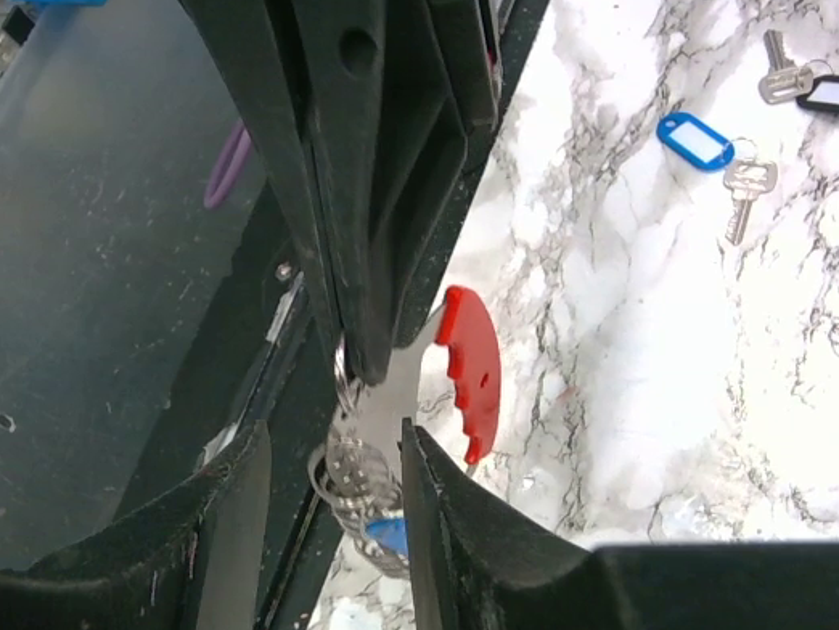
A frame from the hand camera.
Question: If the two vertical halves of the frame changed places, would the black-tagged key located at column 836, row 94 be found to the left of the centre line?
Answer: yes

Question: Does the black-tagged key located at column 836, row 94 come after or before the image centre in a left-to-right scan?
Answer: after

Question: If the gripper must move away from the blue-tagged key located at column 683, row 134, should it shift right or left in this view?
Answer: left

